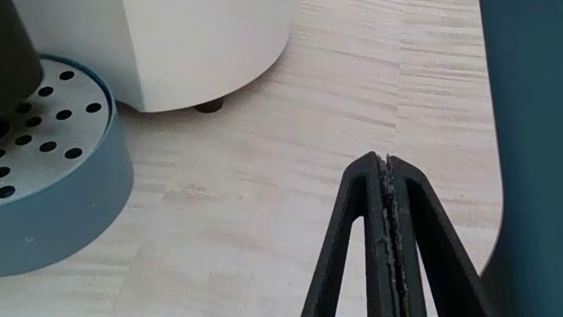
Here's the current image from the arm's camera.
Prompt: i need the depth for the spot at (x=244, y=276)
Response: ~26.4 cm

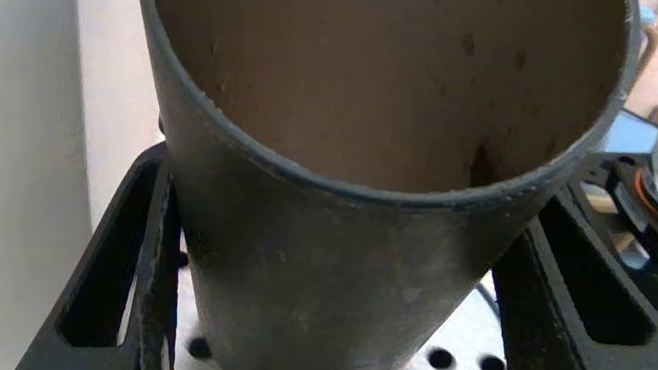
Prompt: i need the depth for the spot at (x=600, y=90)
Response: ~11.1 cm

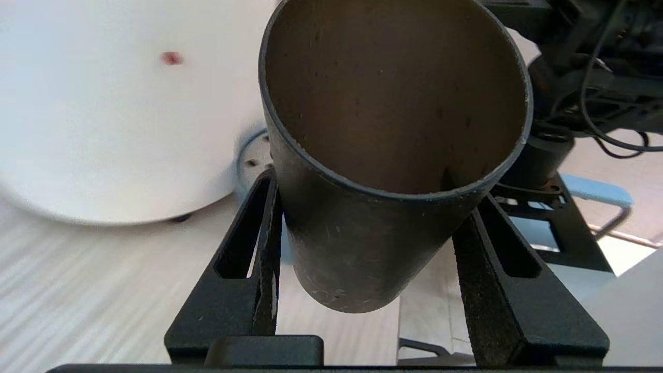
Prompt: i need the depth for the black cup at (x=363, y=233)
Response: ~10.6 cm

